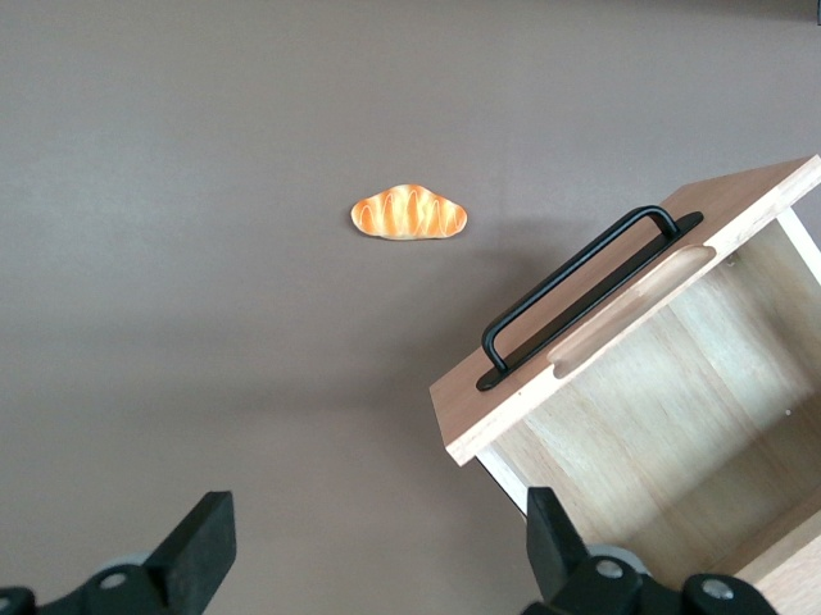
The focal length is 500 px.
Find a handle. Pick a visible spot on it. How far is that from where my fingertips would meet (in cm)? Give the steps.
Where the fingertips would meet: pixel (377, 473), depth ≈ 16.3 cm
Handle: pixel (671, 229), depth ≈ 35.6 cm
Ahead = object depth - fingertip depth = 35.6 - 16.3 = 19.3 cm
Right of the fingertips ≈ 19.7 cm
Down from the fingertips ≈ -11.3 cm
Straight-line distance = sqrt(ahead^2 + right^2 + down^2) = sqrt(19.3^2 + 19.7^2 + (-11.3)^2) = 29.8 cm
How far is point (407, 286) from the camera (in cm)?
61.0
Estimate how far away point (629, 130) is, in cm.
60.2
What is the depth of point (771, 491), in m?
0.44
